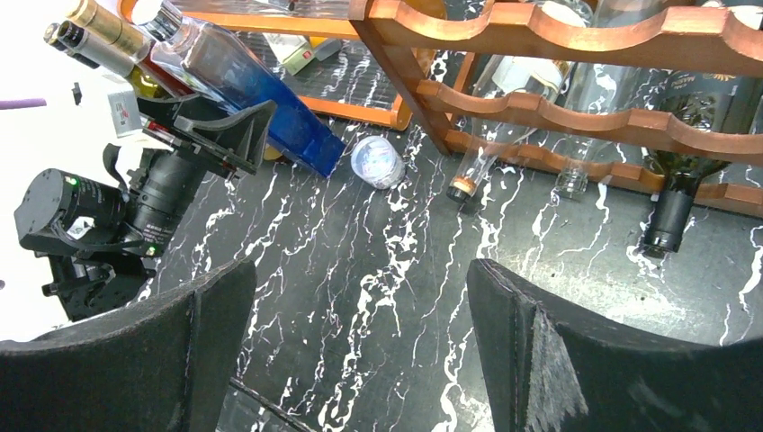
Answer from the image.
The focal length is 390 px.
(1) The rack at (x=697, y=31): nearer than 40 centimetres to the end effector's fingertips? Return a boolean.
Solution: true
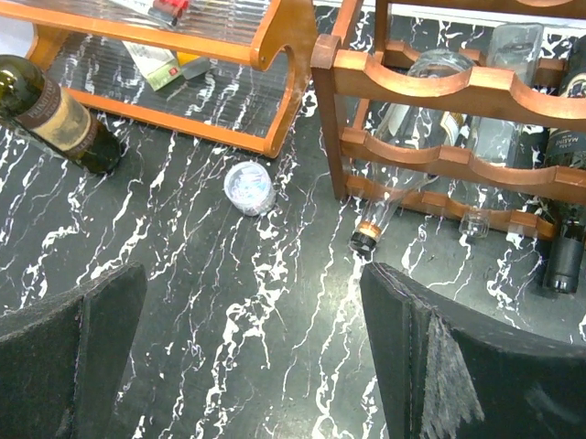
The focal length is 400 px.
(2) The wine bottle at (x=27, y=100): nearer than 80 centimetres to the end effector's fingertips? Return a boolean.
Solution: true
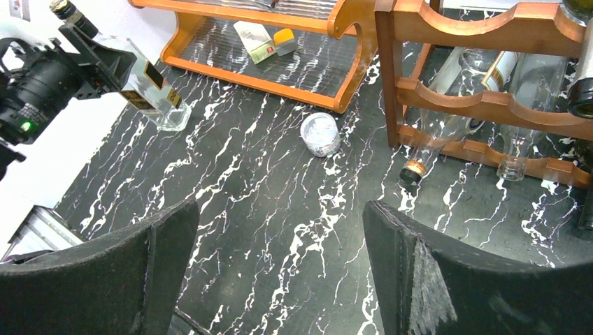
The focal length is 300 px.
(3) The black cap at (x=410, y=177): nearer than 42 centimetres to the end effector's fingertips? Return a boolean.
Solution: true
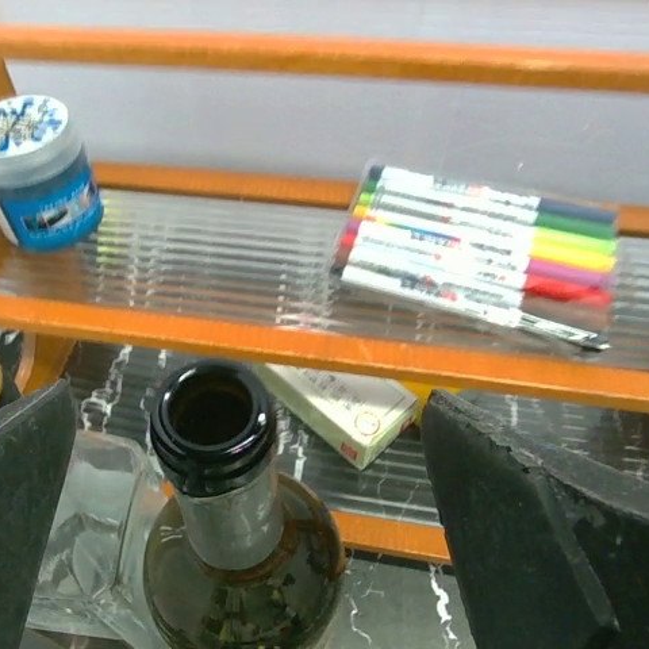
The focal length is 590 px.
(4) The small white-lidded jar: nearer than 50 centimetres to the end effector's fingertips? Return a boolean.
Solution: true
